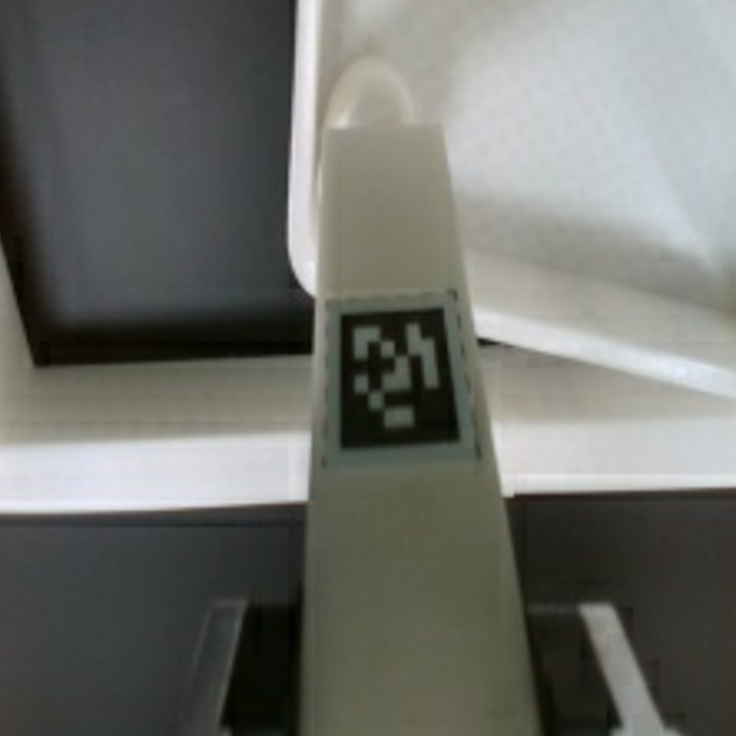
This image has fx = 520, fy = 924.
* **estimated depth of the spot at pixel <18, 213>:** 20.4 cm.
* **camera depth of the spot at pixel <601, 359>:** 18.9 cm.
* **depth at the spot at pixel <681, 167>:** 19.4 cm.
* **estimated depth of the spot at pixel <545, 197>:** 19.8 cm.
